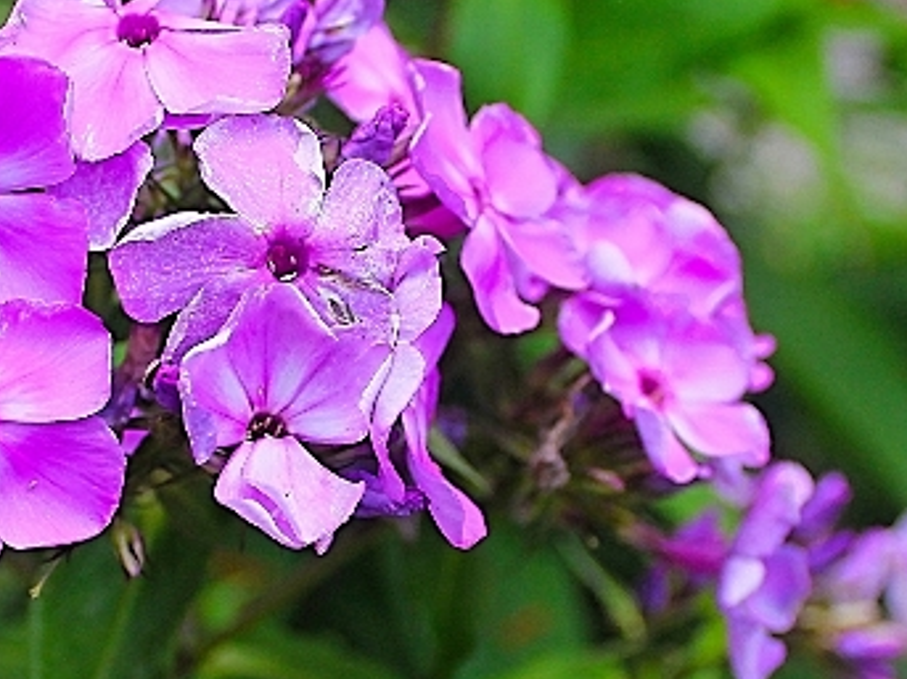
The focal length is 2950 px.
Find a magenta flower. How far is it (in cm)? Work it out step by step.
Position in the image: (278, 241)
Opposite edges: (117, 244), (440, 247)
Apparent span = √((440 − 117)² + (247 − 244)²) = 323 px
Physical span ≈ 2.7 cm
Distance = focal length × physical span ÷ apparent span = 2950 × 2.7 ÷ 323 = 24.7 cm
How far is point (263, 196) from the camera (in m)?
0.246
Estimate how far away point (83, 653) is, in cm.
27.5
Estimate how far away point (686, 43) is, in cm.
39.4
